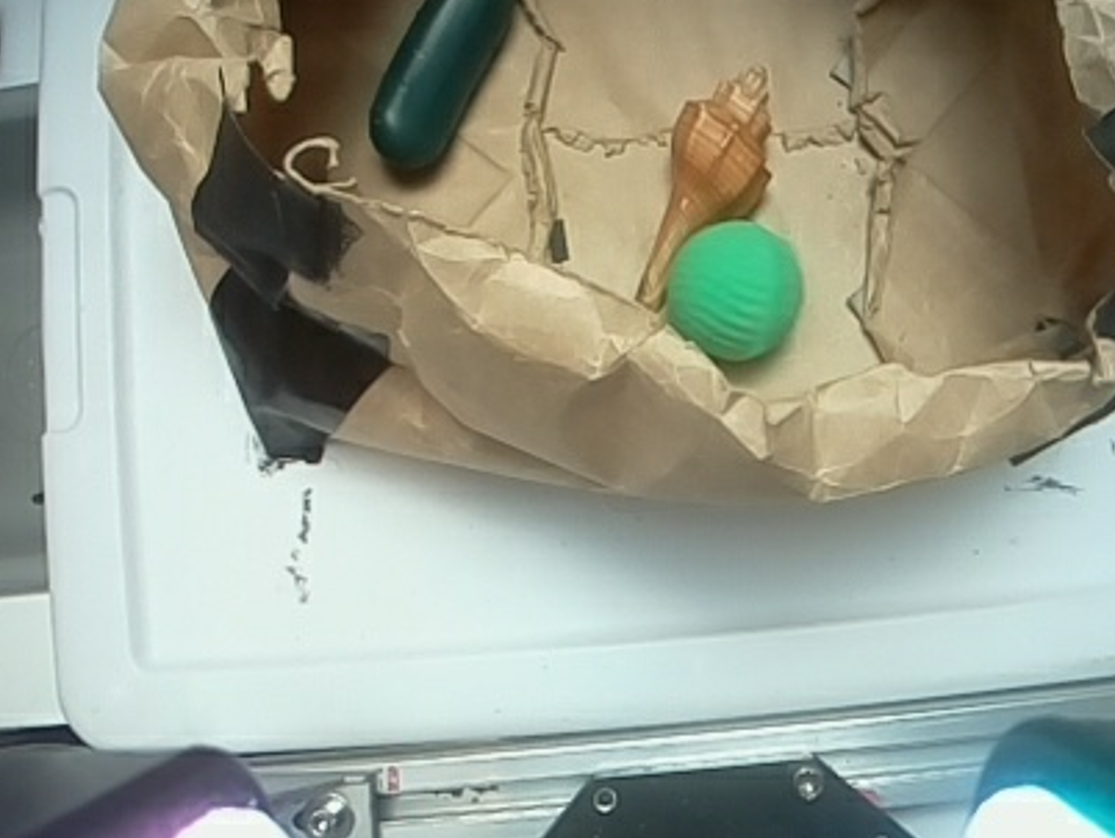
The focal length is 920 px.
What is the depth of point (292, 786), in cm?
26.9
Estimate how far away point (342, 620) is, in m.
0.275
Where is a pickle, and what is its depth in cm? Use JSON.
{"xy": [445, 59], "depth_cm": 27.3}
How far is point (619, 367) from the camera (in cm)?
17.9
